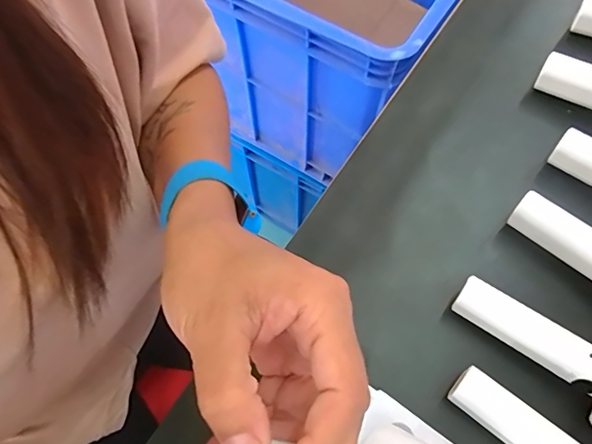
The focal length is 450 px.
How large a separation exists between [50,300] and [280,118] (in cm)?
56.8

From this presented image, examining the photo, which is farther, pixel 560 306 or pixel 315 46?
pixel 315 46

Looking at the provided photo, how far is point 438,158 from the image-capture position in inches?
14.64

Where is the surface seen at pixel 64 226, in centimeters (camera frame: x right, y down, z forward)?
(-10.0, 0.2, 20.3)

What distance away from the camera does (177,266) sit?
7.19 inches

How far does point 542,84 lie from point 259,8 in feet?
1.04

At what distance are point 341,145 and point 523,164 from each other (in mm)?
354

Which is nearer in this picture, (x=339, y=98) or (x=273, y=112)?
(x=339, y=98)

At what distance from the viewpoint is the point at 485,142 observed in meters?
0.38

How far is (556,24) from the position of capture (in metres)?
0.44

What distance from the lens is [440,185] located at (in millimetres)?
363

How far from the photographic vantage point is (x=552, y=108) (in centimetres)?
39.2

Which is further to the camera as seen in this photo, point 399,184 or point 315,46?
point 315,46

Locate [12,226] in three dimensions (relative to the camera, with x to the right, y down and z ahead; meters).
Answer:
(-0.116, 0.002, 0.192)

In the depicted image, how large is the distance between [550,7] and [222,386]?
49.9cm

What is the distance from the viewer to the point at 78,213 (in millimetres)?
203

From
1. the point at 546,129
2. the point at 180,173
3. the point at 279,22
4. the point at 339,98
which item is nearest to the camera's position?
the point at 180,173

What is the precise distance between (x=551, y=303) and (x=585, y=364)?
0.06 meters

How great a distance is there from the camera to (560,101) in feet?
1.27

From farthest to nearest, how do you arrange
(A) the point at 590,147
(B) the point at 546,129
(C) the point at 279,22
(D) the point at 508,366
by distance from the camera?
(C) the point at 279,22 > (B) the point at 546,129 > (A) the point at 590,147 > (D) the point at 508,366

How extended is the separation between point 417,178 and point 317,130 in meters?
0.35

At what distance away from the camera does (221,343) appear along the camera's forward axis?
0.16 metres

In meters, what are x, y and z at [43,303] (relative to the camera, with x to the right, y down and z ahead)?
(-0.113, 0.037, 0.209)
